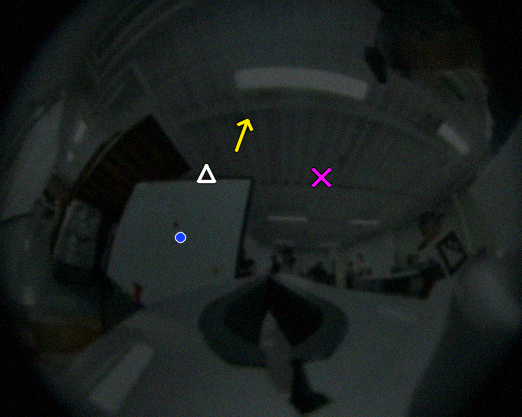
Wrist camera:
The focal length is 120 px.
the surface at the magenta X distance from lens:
2.3 m
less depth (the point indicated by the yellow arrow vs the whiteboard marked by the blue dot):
the whiteboard marked by the blue dot
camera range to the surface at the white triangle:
2.2 m
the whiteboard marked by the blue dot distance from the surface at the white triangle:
1.9 m
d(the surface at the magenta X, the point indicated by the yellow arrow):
1.8 m
